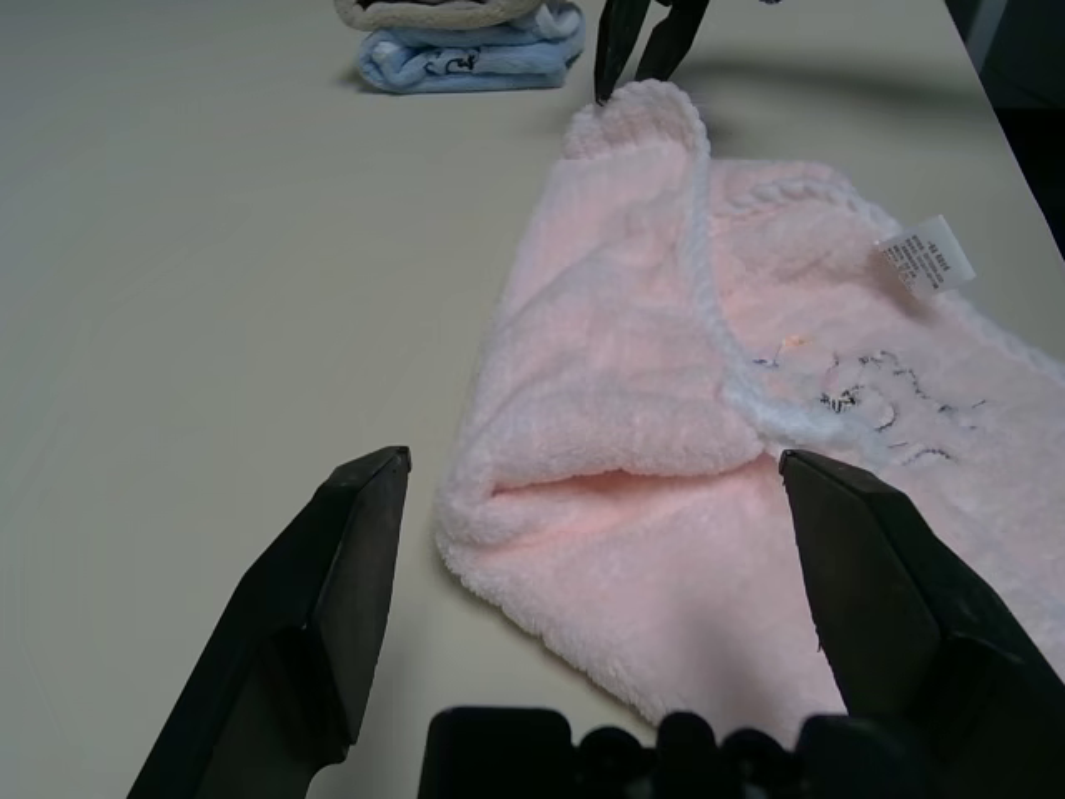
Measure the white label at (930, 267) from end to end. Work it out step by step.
Real size ≈ 2.5 cm
Opposite edges: (909, 229), (943, 290)
Size in the image = √((943 - 909)² + (290 - 229)²) = 70 px
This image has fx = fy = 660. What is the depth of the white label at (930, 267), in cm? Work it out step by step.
Depth = focal length · real size / size in the image = 660 · 2.5 / 70 = 23.6 cm
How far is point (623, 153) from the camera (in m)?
0.321
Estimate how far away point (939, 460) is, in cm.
20.7
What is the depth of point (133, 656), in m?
0.178
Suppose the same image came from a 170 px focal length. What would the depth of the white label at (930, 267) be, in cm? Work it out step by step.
Depth = focal length · real size / size in the image = 170 · 2.5 / 70 = 6.1 cm
